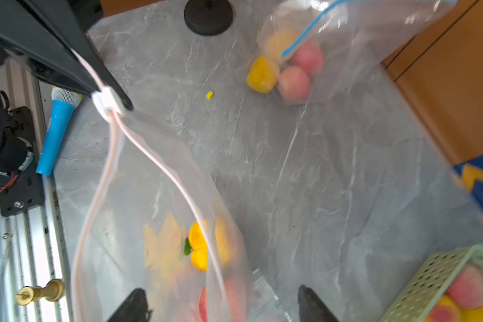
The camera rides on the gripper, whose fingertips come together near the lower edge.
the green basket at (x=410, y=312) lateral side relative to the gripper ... right
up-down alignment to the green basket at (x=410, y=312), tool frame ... 24.2 centimeters down
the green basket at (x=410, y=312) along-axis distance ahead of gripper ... 16.0 centimeters
